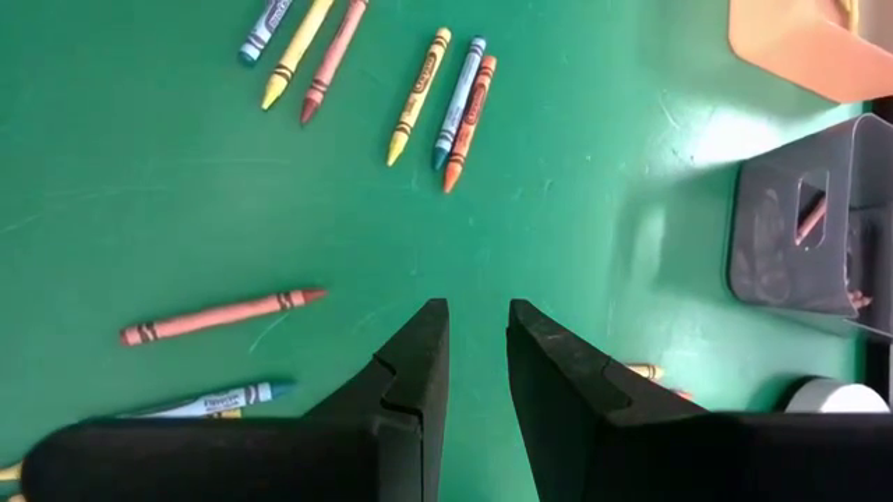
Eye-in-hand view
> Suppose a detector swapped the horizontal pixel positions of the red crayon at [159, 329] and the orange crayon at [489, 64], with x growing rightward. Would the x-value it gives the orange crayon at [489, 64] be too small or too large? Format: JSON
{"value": "too small"}
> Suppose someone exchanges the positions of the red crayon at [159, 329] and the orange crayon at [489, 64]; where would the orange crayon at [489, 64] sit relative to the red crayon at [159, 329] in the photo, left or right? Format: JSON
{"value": "left"}
